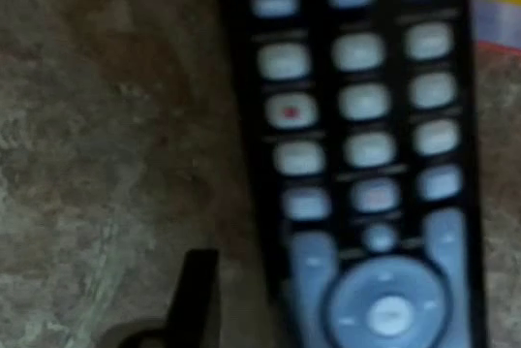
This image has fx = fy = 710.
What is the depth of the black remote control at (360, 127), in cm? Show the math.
True span ≈ 4.5 cm
Opposite edges: (241, 132), (476, 123)
Apparent span = √((476 - 241)² + (132 - 123)²) = 235 px
Depth = focal length · true span / apparent span = 710 · 4.5 / 235 = 13.6 cm
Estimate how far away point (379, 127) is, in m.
0.135
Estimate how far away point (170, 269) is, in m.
0.177
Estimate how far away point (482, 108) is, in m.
0.164
